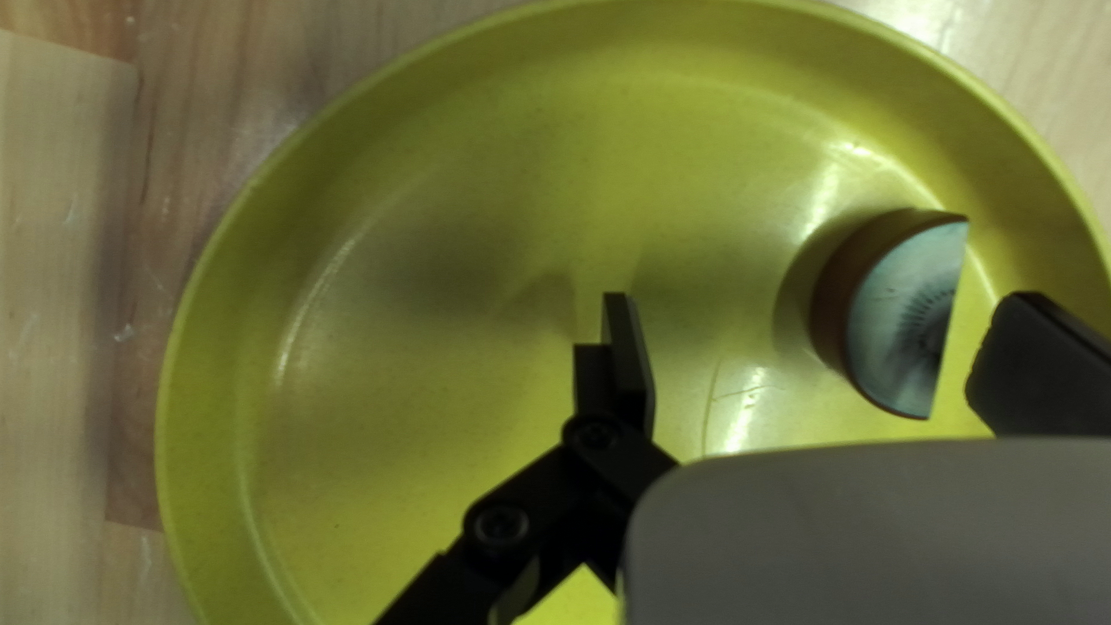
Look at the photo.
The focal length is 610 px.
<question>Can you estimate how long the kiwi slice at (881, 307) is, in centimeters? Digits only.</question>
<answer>5</answer>
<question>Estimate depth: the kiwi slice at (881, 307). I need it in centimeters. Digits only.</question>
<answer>14</answer>
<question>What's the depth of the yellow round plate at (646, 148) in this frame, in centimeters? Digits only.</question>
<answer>15</answer>
